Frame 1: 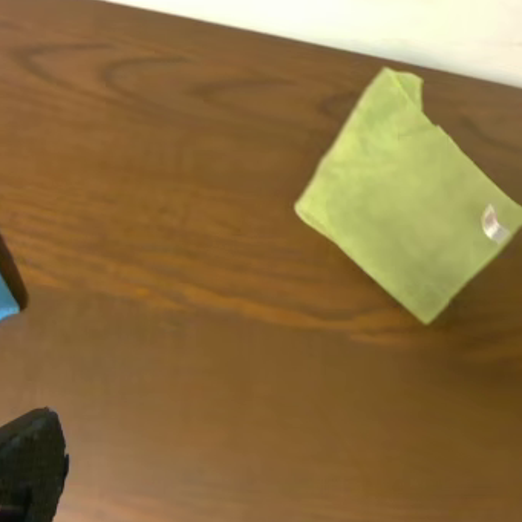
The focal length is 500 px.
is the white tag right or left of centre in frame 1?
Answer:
right
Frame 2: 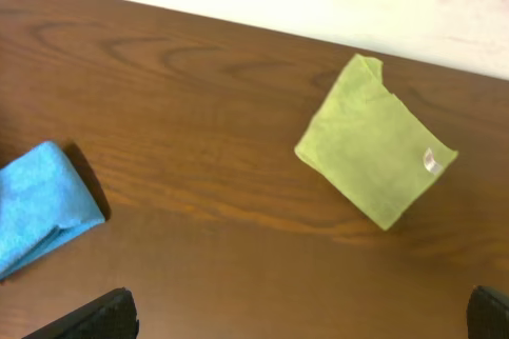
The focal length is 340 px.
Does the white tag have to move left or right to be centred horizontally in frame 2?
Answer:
left
